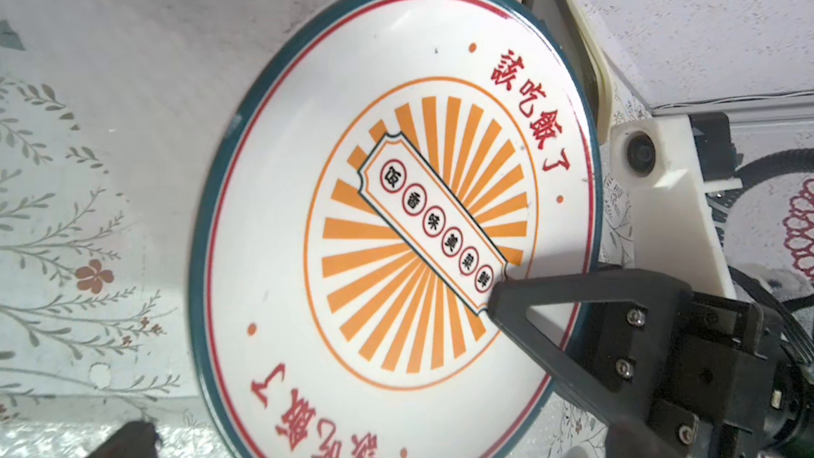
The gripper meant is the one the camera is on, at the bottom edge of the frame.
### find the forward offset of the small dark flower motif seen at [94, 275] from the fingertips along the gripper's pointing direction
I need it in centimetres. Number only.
10.3

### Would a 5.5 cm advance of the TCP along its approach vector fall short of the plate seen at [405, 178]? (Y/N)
Y

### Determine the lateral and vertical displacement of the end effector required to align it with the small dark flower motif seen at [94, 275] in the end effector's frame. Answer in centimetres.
left by 13.0, down by 4.1

